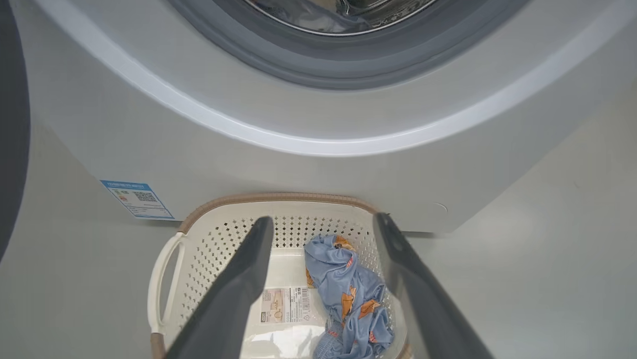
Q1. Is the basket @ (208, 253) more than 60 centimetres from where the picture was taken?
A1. no

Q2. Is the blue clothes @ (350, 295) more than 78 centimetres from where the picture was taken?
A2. no

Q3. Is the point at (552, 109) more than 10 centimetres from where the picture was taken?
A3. yes

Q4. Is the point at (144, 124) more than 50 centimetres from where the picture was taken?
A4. no

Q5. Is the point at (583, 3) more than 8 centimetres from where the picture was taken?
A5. yes

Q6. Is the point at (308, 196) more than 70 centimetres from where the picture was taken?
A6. no

